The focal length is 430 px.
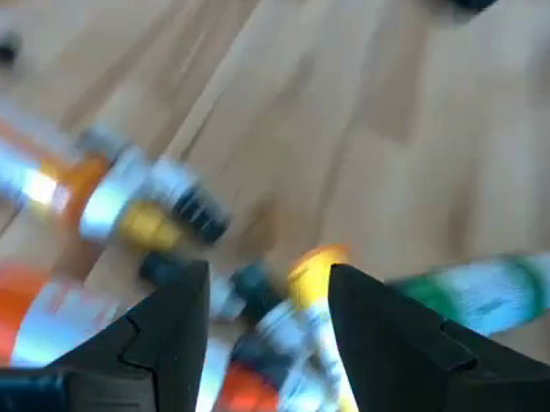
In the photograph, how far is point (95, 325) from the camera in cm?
15.1

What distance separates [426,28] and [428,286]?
0.247 m

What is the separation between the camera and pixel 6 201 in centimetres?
19.6

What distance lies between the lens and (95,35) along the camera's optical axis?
26.3cm

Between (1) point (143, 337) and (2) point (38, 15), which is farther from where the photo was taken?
(2) point (38, 15)

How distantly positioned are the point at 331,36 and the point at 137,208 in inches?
8.27

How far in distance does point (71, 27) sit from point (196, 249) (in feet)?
0.554

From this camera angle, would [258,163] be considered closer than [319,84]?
Yes

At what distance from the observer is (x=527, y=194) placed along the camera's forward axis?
294 millimetres

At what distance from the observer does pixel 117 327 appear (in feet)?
0.222

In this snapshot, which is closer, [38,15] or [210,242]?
[210,242]

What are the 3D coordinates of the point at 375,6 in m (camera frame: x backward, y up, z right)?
(-0.359, 0.162, 0.080)

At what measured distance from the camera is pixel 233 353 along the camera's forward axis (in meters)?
0.177

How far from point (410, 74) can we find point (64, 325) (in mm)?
284

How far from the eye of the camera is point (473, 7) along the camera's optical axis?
0.194 m

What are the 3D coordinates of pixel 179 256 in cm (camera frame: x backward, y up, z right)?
(-19.6, -2.3, -4.4)

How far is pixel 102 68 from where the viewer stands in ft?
0.825

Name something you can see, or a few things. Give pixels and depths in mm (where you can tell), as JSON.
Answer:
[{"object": "white cap", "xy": [212, 381]}, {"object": "dark ribbed cap", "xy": [201, 214], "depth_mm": 204}, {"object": "white label", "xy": [482, 290], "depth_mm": 206}]
